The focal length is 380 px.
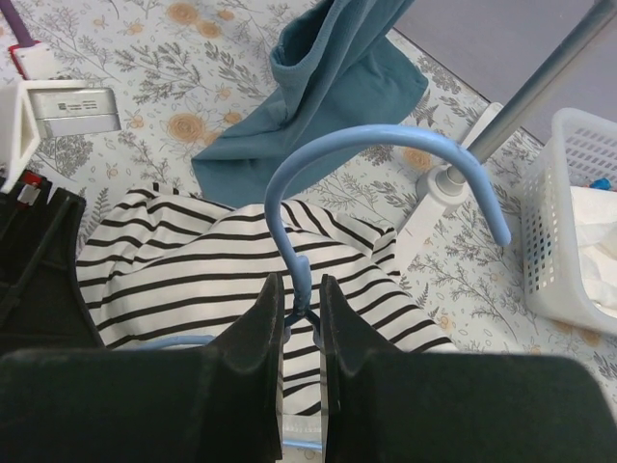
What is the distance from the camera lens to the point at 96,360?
0.111ft

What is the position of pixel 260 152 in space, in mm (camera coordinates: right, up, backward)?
(-47, 81, -371)

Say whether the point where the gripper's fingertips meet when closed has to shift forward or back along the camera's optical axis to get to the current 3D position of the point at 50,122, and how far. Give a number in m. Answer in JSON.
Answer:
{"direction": "forward", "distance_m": 0.044}

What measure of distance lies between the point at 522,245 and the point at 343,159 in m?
0.254

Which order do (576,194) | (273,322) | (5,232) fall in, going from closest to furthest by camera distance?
(273,322) < (5,232) < (576,194)

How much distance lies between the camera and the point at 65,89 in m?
0.194

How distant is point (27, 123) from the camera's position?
0.181 meters

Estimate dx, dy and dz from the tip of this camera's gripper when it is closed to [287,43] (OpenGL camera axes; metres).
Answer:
(-0.012, 0.141, -0.091)

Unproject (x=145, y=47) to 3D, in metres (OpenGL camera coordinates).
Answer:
(-0.199, 0.228, -0.455)

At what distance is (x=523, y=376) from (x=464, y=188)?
45.8 centimetres

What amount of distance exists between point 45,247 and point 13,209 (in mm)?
23

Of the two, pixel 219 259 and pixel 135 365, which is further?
pixel 219 259

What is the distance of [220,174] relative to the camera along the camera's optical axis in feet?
1.325

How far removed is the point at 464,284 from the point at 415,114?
0.245 metres

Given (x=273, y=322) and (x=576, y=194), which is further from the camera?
(x=576, y=194)

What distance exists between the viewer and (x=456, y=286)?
1.424 feet

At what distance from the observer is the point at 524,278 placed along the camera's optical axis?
0.451 meters

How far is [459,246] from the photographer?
458mm

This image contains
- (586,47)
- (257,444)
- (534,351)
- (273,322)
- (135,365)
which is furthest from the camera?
(534,351)

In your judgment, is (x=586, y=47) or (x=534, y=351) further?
(x=534, y=351)

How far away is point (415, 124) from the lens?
0.519 m

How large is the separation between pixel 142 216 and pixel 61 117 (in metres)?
0.184

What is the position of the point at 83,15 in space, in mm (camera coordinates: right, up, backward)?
(-272, 265, -451)

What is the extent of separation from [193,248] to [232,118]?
17.9 cm

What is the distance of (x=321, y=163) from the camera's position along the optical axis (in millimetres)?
449

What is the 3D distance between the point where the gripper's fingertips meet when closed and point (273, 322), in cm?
5.5

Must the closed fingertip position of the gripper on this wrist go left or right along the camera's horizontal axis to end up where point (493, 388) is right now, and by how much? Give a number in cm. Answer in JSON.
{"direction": "right", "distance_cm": 1.7}
